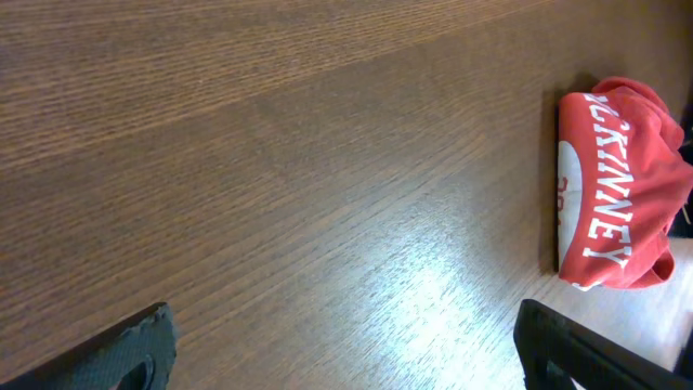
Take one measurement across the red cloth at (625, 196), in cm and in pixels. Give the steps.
True size ≈ 23.9 cm
Opposite edges: (625, 79), (625, 287)
Size in pixels = 287 - 79 = 208 px
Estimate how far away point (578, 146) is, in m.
0.36
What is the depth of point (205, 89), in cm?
18.6
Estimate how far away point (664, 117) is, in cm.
40.8
